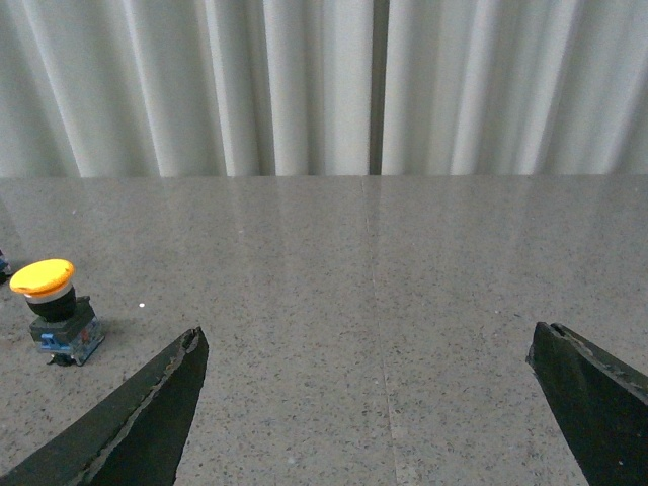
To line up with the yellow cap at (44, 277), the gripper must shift left.
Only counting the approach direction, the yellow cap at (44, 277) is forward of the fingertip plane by 148 mm.
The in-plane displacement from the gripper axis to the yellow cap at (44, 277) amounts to 199 mm to the left and 84 mm down.
